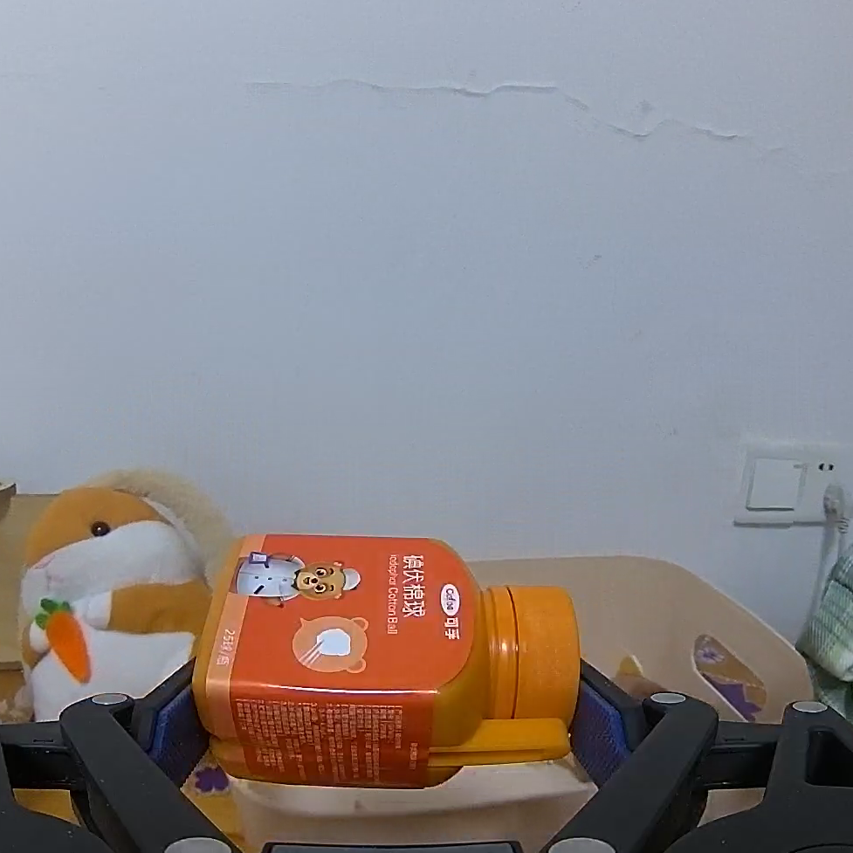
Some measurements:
Can I get the width of the container @ (350, 660), in cm?

5 cm

Need the container @ (350, 660)'s length. (in cm)

7 cm

How far is the beige bin @ (646, 613) from the orange-and-white hamster plush @ (113, 597), in cm?

35 cm

